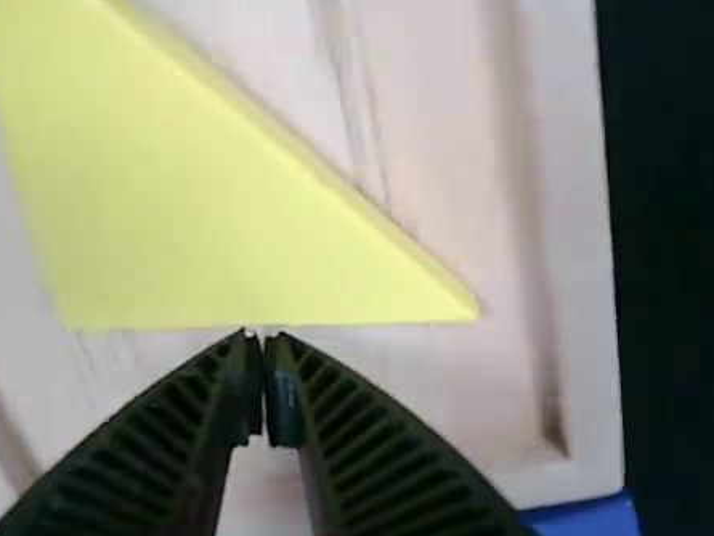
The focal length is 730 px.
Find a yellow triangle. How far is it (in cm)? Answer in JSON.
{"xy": [180, 211], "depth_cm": 11.6}
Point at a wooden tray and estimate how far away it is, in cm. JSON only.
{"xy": [408, 20], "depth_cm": 10.7}
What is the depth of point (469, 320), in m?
0.127
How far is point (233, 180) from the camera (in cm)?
11.4
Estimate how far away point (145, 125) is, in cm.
10.9
